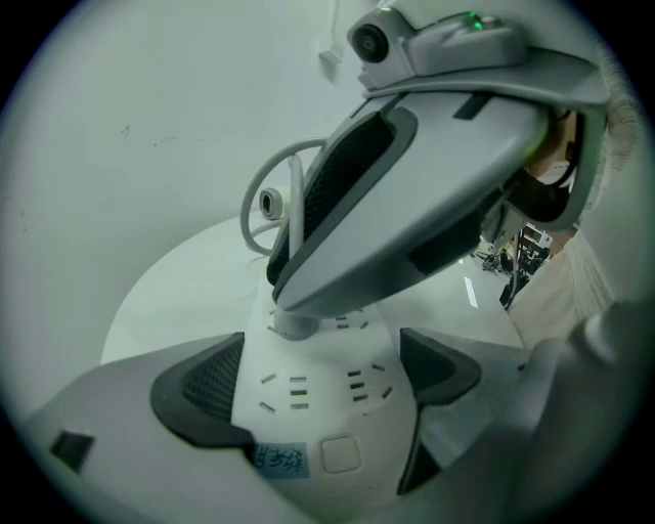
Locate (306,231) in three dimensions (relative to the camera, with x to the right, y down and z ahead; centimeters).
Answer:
(-1.2, -1.7, 9.2)

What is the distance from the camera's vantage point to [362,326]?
0.09 metres

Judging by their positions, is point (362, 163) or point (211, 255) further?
point (211, 255)

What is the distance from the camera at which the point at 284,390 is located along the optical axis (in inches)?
1.72

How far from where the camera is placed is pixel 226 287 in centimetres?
14.7

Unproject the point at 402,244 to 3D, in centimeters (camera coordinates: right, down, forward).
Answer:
(1.9, -0.4, 3.6)

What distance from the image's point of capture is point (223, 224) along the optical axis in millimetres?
290

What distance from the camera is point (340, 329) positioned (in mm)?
89

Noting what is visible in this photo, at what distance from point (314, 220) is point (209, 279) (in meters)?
0.15

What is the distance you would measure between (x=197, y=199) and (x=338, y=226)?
0.37m

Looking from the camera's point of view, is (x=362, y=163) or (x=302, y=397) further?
(x=362, y=163)

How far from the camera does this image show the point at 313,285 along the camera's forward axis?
55mm

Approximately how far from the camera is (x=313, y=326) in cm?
8.0

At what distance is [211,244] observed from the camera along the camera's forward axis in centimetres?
21.7

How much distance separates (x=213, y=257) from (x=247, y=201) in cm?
15.6

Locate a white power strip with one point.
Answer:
(306, 404)

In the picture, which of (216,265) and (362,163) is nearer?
(362,163)

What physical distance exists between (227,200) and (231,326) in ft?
1.08
